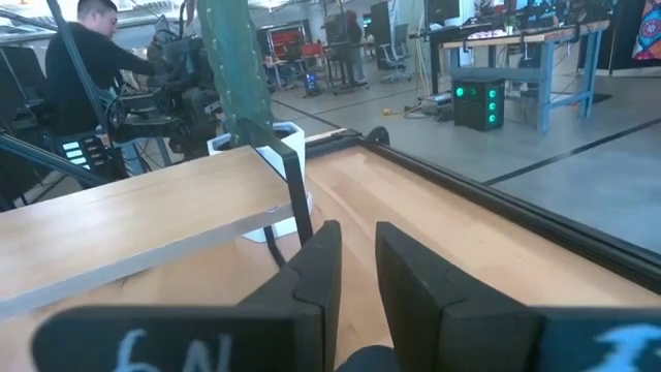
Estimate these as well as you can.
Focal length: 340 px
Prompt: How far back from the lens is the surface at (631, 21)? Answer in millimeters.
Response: 3489 mm

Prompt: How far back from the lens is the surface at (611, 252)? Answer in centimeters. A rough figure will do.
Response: 32 cm

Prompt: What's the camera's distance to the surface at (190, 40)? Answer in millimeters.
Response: 592 mm

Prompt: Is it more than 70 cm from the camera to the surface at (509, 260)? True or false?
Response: false

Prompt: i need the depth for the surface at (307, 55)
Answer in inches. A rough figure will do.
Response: 176 in

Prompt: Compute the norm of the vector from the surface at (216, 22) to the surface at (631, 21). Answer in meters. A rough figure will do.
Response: 4.76 m

